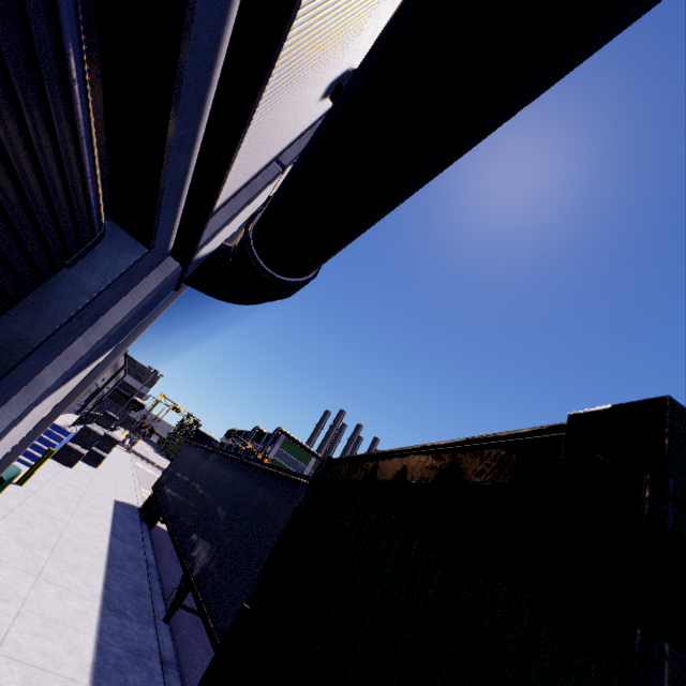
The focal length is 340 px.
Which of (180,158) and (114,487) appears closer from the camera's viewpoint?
(180,158)

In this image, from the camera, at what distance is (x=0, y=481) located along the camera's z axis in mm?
6664

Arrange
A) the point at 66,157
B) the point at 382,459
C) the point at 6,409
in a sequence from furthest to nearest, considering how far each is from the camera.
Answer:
the point at 6,409, the point at 66,157, the point at 382,459

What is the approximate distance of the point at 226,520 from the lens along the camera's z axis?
809 centimetres

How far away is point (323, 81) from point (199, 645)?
11696 millimetres

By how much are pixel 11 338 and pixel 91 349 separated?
117 cm

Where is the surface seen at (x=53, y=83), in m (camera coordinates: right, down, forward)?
(-1.37, -1.23, 1.62)

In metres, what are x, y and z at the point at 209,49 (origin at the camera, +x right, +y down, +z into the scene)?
(-0.74, -1.62, 1.89)

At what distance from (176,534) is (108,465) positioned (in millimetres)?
18020

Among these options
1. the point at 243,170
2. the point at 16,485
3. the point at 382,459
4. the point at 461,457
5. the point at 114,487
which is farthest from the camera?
the point at 114,487

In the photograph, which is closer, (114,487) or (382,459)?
(382,459)

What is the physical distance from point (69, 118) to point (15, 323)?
1.90 metres

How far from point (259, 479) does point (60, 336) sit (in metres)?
5.97

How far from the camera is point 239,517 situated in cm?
769

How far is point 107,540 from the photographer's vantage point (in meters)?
10.2

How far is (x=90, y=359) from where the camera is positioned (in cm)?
413

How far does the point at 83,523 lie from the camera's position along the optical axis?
10336 mm

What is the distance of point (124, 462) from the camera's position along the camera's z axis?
3102cm

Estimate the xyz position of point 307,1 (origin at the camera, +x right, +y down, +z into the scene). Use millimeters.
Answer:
(-254, -2416, 2428)

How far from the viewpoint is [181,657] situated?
7.25 meters

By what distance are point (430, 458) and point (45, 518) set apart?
39.8 feet

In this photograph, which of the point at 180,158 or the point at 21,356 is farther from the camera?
the point at 21,356

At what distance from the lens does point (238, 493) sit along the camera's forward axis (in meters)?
8.63
